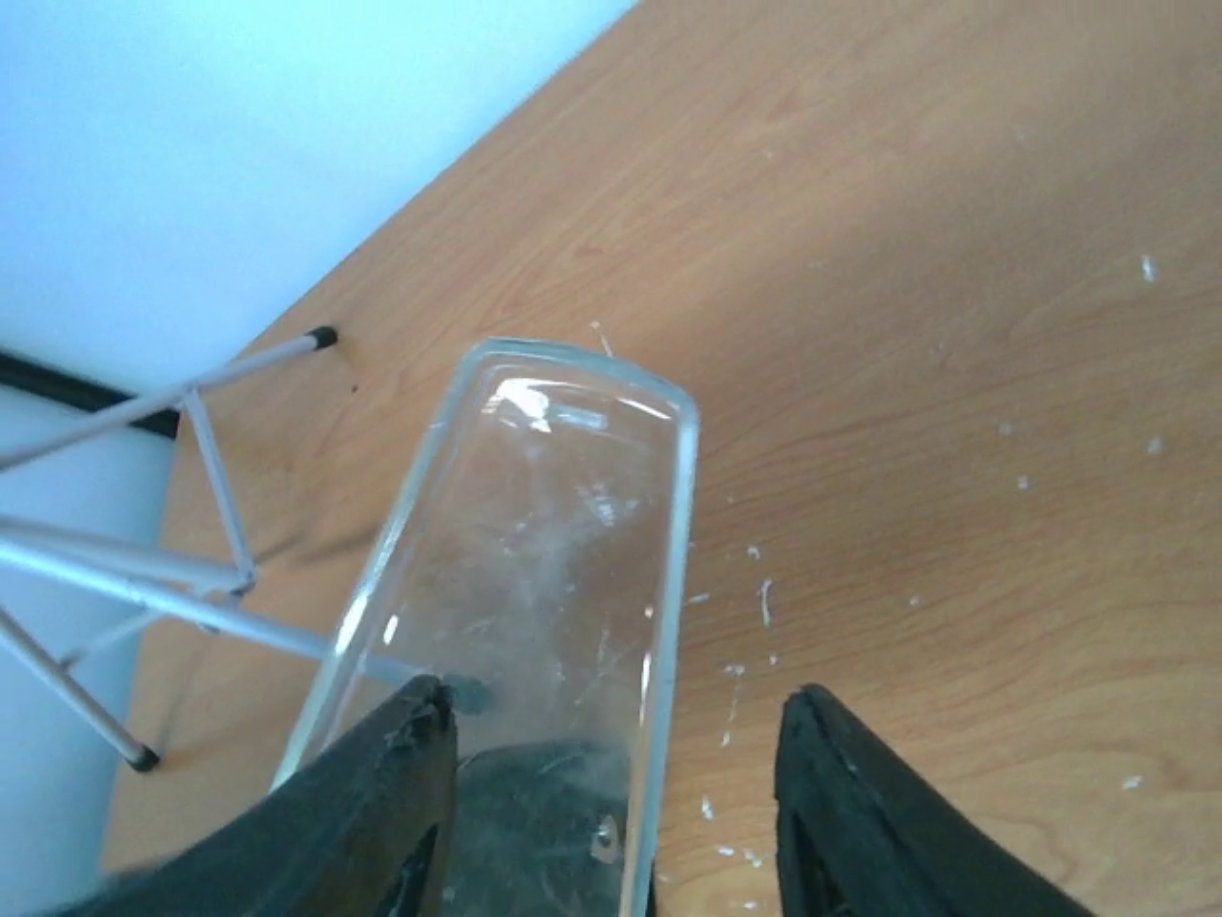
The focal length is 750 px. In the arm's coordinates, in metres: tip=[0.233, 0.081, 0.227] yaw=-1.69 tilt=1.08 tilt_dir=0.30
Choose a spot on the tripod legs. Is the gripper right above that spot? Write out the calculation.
Tripod legs: pixel (115, 574)
Where the gripper would land: (1030, 772)
Error right in the picture ~ -0.391 m
Error up in the picture ~ 0.105 m
Picture right, in the arm's axes = (cos(yaw), sin(yaw)) = (cos(-1.69), sin(-1.69)) = (-0.119, -0.993)
Picture up, in the arm's axes = (-sin(yaw), cos(yaw)) = (0.993, -0.119)
Move = error right * picture right + error up * picture up = -0.391 * (-0.119, -0.993) + 0.105 * (0.993, -0.119) = (0.151, 0.376) m
Goal = tip + move = (0.233, 0.081) + (0.151, 0.376) = (0.384, 0.457) m
Distance to move = sqrt(0.151**2 + 0.376**2) = 0.405 m
Lined up (within 0.02 m)? 0.405 >= 0.02, so no
